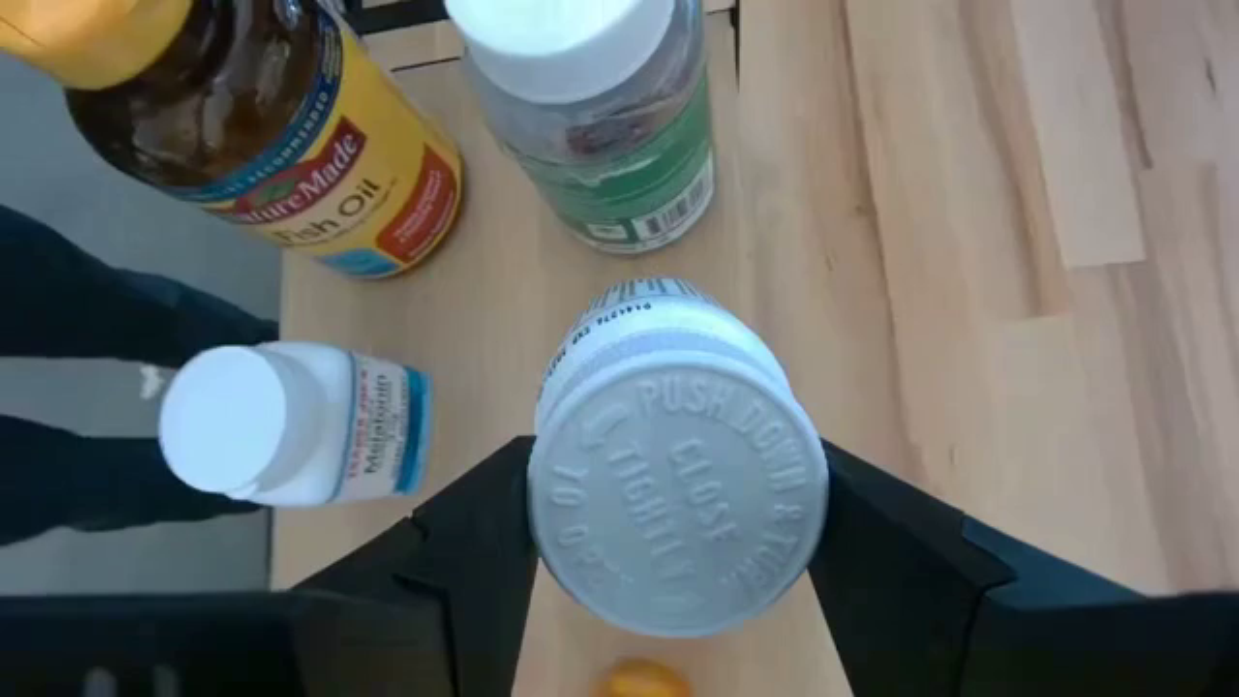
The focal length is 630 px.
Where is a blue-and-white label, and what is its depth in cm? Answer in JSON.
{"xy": [380, 430], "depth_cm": 20.4}
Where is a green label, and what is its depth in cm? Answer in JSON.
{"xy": [635, 182], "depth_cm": 17.5}
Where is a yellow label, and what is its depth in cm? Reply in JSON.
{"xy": [372, 171], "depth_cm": 19.3}
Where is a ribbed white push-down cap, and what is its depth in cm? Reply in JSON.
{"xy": [676, 483], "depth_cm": 8.3}
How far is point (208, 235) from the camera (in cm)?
123.7
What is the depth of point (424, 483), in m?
0.238
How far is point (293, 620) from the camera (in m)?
0.036
